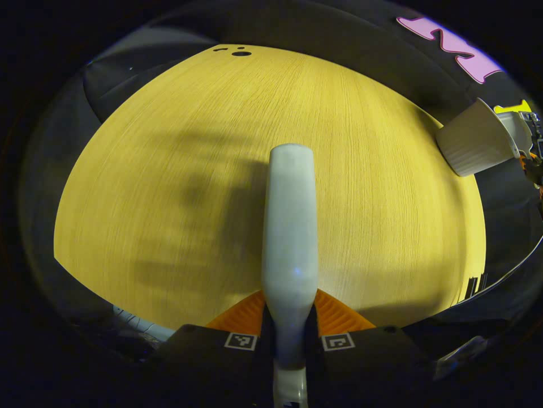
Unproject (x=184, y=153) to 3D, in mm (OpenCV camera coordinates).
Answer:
(-112, -72, 204)

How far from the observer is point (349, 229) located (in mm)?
212

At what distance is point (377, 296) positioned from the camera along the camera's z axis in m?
0.188

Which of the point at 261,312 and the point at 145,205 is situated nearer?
the point at 261,312

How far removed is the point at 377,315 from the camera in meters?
0.178

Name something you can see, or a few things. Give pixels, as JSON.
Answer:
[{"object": "broom", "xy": [291, 226]}]

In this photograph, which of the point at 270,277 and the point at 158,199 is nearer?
the point at 270,277

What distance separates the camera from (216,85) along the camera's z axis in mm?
252

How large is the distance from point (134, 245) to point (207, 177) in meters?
0.130

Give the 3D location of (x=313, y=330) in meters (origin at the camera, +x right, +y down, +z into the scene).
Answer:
(0.023, 0.085, 0.081)

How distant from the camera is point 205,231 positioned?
0.182 metres

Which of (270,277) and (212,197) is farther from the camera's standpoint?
(212,197)

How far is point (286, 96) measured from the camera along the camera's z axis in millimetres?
270

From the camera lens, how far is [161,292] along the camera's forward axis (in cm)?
15.2

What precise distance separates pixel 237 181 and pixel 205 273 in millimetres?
121

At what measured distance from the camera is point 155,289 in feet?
0.497

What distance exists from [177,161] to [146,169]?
4.6 centimetres

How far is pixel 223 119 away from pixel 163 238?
0.635ft
